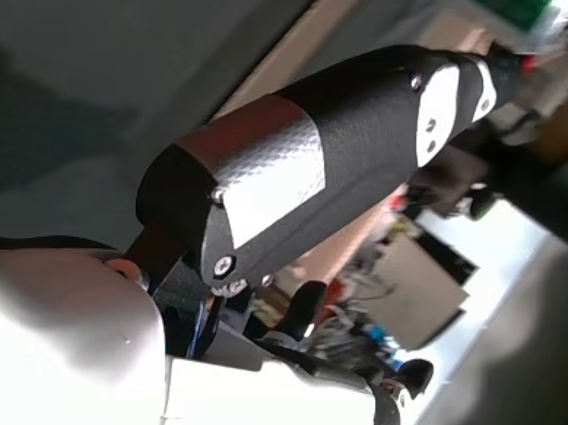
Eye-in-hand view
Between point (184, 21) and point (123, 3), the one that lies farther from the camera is point (184, 21).
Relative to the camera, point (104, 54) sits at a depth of 20 centimetres.
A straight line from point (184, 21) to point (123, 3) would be 4 centimetres long.
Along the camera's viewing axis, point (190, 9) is 23 centimetres out.
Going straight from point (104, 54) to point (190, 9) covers 4 centimetres.
